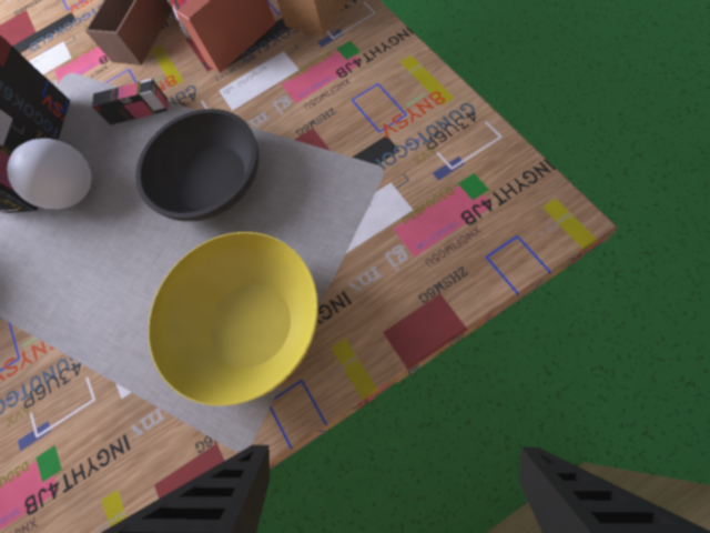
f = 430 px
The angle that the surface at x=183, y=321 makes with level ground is 43°.
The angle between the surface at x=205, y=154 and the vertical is 89°.
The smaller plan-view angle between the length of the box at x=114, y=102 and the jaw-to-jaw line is 9°.
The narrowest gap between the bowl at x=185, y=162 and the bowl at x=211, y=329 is 3 cm.
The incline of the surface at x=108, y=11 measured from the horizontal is 90°.
